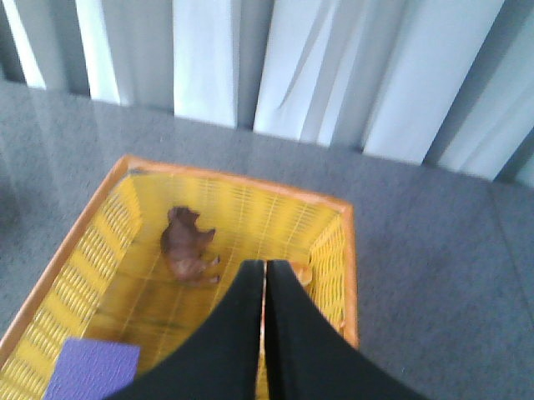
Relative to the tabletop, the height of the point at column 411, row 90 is 13 centimetres.
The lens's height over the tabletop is 42 centimetres.
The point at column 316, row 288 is 2 centimetres above the tabletop.
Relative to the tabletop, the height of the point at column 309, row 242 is 2 centimetres.
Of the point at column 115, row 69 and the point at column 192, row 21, the point at column 115, row 69 is lower.
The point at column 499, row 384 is 0 centimetres above the tabletop.
